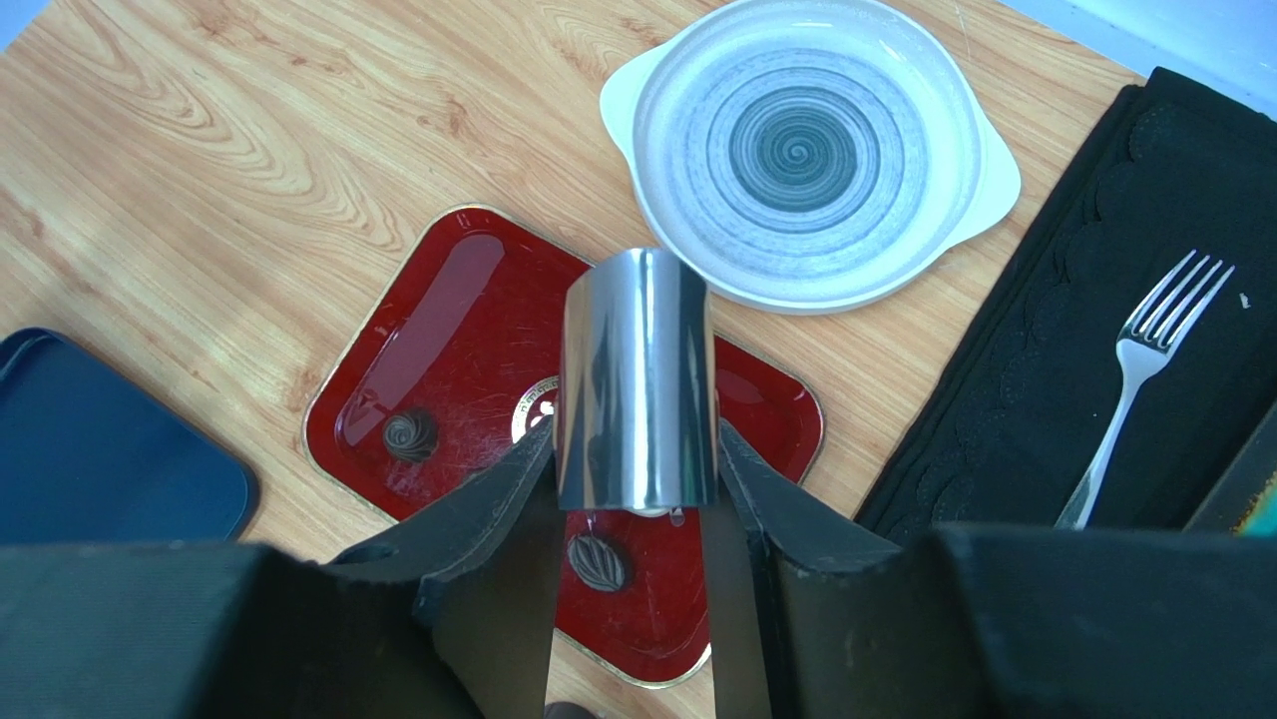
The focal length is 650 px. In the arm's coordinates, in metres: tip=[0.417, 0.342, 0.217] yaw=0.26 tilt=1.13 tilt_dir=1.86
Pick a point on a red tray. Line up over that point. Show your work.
Red tray: pixel (454, 348)
Where the gripper would land: (627, 431)
Gap right in the image ≈ -0.110 m
Gap up in the image ≈ 0.073 m
Image right, in the arm's axes = (cos(yaw), sin(yaw)) = (cos(0.26), sin(0.26)) = (0.966, 0.257)
Image up, in the arm's axes = (-sin(yaw), cos(yaw)) = (-0.257, 0.966)
Move = gap right × image right + gap up × image up = -0.110 × (0.966, 0.257) + 0.073 × (-0.257, 0.966) = (-0.125, 0.042) m
Target = tip + move = (0.417, 0.342) + (-0.125, 0.042) = (0.292, 0.384) m
Length of the move = √((-0.125)² + 0.042²) = 0.132 m
Lined up before the move (within 0.02 m)? 0.132 ≥ 0.02, so no
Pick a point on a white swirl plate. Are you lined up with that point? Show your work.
White swirl plate: pixel (804, 136)
Where the gripper would land: (627, 431)
Gap right in the image ≈ 0.087 m
Gap up in the image ≈ 0.187 m
Image right, in the arm's axes = (cos(yaw), sin(yaw)) = (cos(0.26), sin(0.26)) = (0.966, 0.257)
Image up, in the arm's axes = (-sin(yaw), cos(yaw)) = (-0.257, 0.966)
Move = gap right × image right + gap up × image up = 0.087 × (0.966, 0.257) + 0.187 × (-0.257, 0.966) = (0.036, 0.203) m
Target = tip + move = (0.417, 0.342) + (0.036, 0.203) = (0.453, 0.545) m
Length of the move = √(0.036² + 0.203²) = 0.206 m
Lined up (within 0.02 m)? 0.206 ≥ 0.02, so no
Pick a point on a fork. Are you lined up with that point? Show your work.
Fork: pixel (1159, 323)
Where the gripper would land: (627, 431)
Gap right in the image ≈ 0.257 m
Gap up in the image ≈ 0.075 m
Image right, in the arm's axes = (cos(yaw), sin(yaw)) = (cos(0.26), sin(0.26)) = (0.966, 0.257)
Image up, in the arm's axes = (-sin(yaw), cos(yaw)) = (-0.257, 0.966)
Move = gap right × image right + gap up × image up = 0.257 × (0.966, 0.257) + 0.075 × (-0.257, 0.966) = (0.229, 0.138) m
Target = tip + move = (0.417, 0.342) + (0.229, 0.138) = (0.646, 0.480) m
Length of the move = √(0.229² + 0.138²) = 0.267 m
Lined up (within 0.02 m)? 0.267 ≥ 0.02, so no
